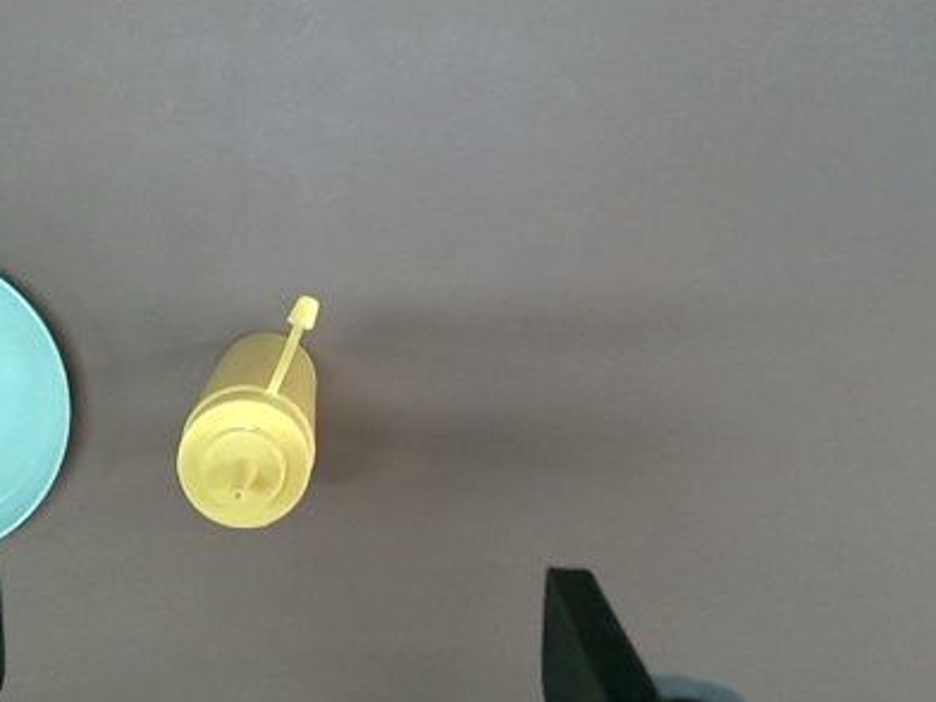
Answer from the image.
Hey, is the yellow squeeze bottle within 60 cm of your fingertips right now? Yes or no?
yes
